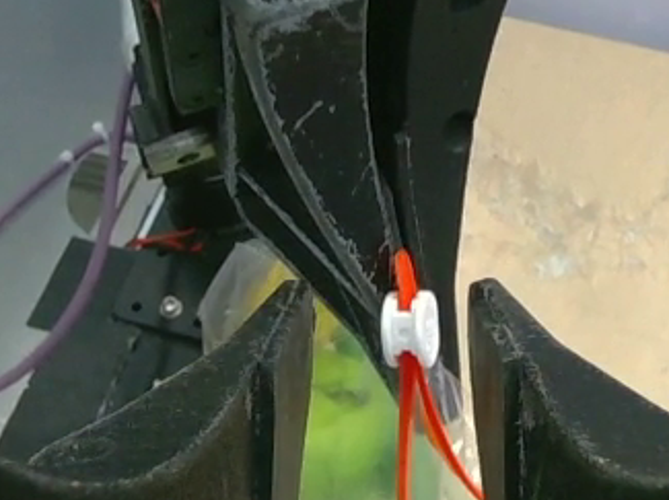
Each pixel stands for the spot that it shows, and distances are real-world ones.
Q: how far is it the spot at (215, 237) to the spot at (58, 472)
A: About 47 cm.
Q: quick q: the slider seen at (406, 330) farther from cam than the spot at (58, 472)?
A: Yes.
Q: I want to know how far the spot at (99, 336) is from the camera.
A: About 50 cm.
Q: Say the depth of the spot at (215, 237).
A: About 53 cm.
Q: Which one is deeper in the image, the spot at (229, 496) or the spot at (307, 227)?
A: The spot at (307, 227).
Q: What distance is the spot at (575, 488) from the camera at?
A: About 6 cm.
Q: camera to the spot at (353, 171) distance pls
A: About 16 cm.
